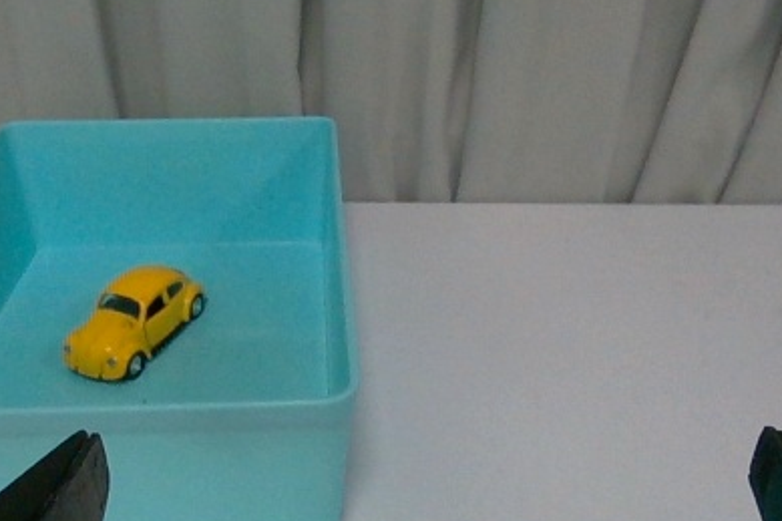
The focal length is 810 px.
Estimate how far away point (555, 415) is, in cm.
48.3
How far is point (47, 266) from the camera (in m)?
0.607
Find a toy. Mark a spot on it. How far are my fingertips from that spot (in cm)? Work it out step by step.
Where the fingertips would meet: pixel (415, 438), depth ≈ 10.2 cm
Toy: pixel (137, 320), depth ≈ 47.5 cm
Ahead = object depth − fingertip depth = 47.5 − 10.2 = 37.3 cm
Right of the fingertips ≈ -13.2 cm
Down from the fingertips ≈ 0.9 cm
Distance = √(ahead² + right² + down²) = √(37.3² + (-13.2)² + 0.9²) = 39.6 cm
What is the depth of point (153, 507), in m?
0.339
